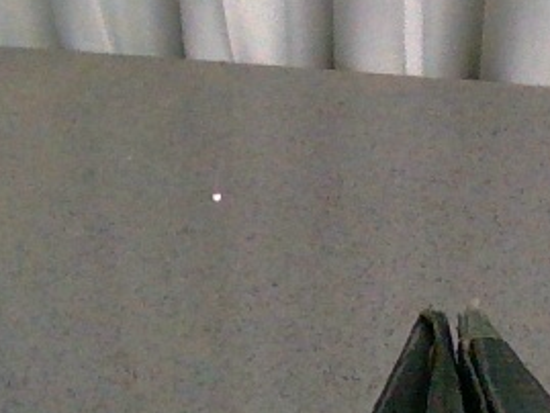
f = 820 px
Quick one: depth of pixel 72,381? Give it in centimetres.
41.8cm

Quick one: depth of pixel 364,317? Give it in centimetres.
44.2cm

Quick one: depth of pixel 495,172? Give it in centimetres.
55.8cm

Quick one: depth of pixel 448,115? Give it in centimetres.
63.8cm

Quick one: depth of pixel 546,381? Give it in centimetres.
39.4cm

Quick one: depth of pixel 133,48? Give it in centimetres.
75.7cm

